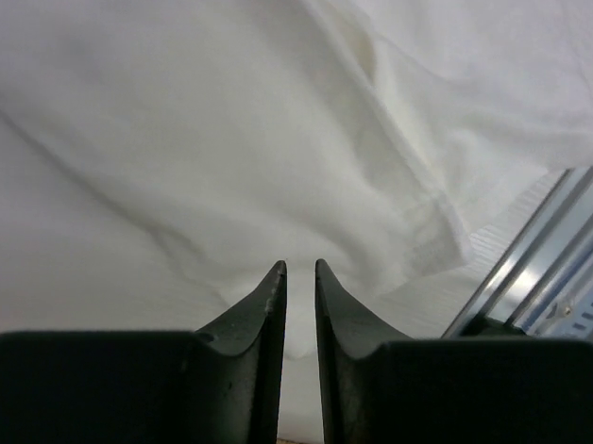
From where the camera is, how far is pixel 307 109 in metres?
0.179

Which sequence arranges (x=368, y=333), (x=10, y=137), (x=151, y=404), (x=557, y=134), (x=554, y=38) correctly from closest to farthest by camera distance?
(x=151, y=404) → (x=368, y=333) → (x=10, y=137) → (x=554, y=38) → (x=557, y=134)

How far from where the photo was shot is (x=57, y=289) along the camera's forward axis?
0.637ft

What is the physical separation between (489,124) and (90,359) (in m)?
0.221

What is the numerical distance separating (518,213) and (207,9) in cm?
21.5

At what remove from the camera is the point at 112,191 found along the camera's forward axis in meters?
0.178

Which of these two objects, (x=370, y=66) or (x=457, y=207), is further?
(x=457, y=207)

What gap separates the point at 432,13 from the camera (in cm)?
17.0

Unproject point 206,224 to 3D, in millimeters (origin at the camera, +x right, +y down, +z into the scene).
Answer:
(-47, 1, 195)

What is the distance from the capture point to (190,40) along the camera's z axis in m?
0.156

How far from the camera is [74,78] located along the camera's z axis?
0.154 meters

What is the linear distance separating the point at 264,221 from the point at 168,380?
6.64 inches

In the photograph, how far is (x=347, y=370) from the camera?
1.86 inches

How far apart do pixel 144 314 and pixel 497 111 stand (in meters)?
0.227

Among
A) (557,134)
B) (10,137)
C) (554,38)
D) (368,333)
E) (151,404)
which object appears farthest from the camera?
(557,134)

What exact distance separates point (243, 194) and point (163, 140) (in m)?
0.046

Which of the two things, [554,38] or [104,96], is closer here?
[104,96]

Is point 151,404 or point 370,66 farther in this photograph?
point 370,66

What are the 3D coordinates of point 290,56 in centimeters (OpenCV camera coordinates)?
(-0.3, -7.5, 16.7)

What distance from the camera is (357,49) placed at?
0.171m

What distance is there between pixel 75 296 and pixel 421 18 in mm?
224

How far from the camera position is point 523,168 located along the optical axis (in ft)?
0.720

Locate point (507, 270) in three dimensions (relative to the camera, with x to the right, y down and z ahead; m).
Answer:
(0.147, 0.033, 0.253)
